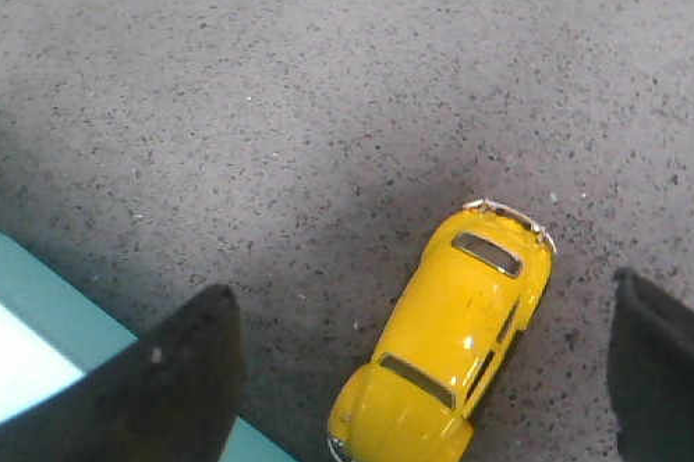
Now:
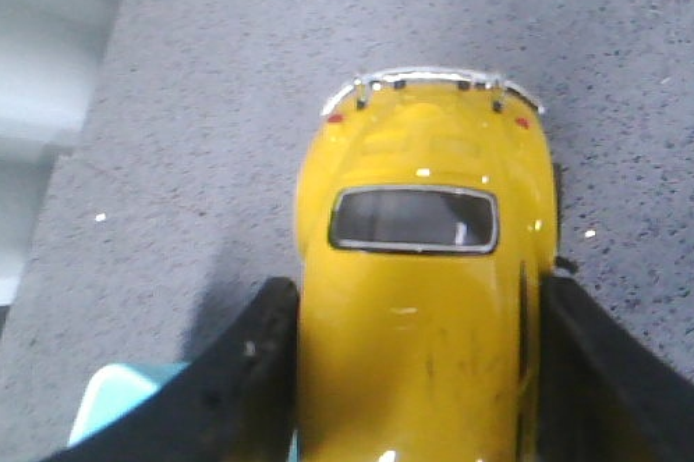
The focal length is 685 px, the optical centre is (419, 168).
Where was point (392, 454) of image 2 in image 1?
moved
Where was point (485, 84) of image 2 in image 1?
moved
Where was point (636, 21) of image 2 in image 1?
out of view
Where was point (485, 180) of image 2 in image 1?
moved
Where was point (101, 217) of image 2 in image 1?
out of view
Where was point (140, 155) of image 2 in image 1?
out of view
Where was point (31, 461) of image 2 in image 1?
out of view
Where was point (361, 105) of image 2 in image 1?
moved
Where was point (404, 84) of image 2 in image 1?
moved
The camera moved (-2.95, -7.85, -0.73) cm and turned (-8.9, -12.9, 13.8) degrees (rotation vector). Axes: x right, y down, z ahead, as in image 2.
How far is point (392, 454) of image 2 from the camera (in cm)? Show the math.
In image 1: it moved, so can't triangulate
Estimated depth ≈ 9.0 cm
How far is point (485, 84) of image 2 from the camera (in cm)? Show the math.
In image 1: it moved, so can't triangulate
Estimated depth ≈ 12.0 cm
